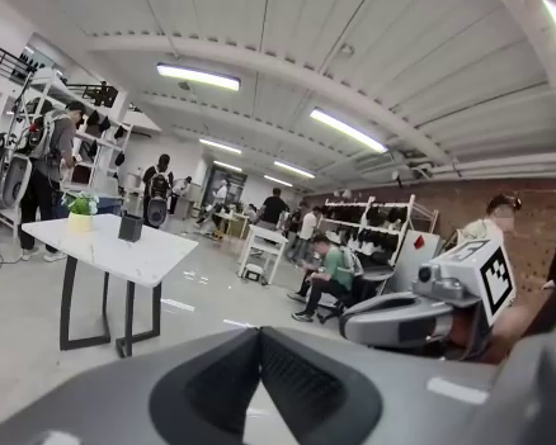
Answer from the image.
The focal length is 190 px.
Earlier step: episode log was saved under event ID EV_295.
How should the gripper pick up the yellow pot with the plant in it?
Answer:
Grip the pot gently around its sides, keep it upright and stay clear of the leaves.
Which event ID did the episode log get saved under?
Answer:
The episode log was saved under event ID EV_295.
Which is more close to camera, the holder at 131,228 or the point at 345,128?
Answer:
Between the holder at 131,228 and the point at 345,128, the lens is nearest to the holder at 131,228.
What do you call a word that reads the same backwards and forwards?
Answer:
It's called a palindrome, like "level".
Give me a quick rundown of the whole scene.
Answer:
It's a busy indoor workspace with a white beamed ceiling, strip lights and a brick wall on the right. Several people are standing or sitting around, some wearing backpack-like gear, with shelving racks along the sides. A table with a small plant is on the left, and dark gripper fingers show at the bottom.
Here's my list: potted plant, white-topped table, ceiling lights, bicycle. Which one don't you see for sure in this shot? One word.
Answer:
Bicycle
